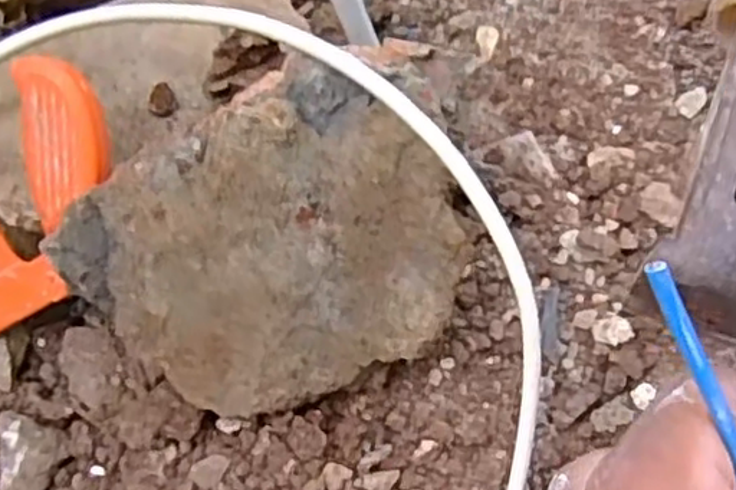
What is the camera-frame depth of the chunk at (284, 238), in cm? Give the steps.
Edge pixels: (127, 352), (430, 151)
True size across the line of sight ~ 18.4 cm
Size in pixels = sqrt((430 - 127)**2 + (352 - 151)**2) = 364 px
Focal length ~ 890 px
Depth = focal length * true size / size in pixels = 890 * 18.4 / 364 = 45.0 cm
